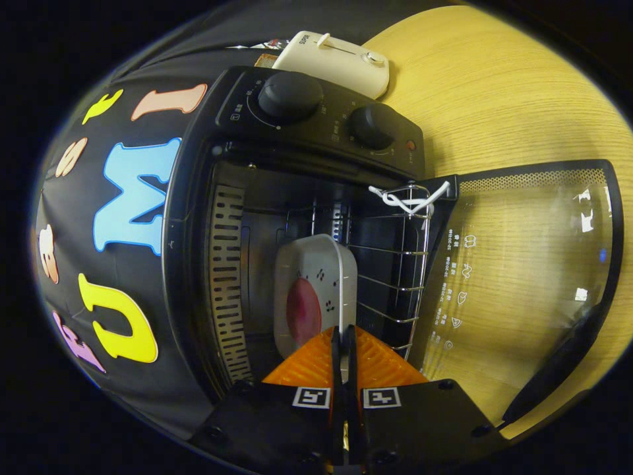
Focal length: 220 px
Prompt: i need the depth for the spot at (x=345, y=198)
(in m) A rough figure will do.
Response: 0.18 meters

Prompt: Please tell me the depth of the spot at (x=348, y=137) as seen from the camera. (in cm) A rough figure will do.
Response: 12 centimeters

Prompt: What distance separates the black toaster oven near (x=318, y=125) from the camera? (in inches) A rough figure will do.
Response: 4 inches

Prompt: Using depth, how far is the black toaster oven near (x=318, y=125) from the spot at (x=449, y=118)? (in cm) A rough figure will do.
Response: 14 centimeters

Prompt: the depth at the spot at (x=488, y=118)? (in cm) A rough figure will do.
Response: 11 centimeters

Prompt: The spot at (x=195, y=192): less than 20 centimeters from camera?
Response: yes

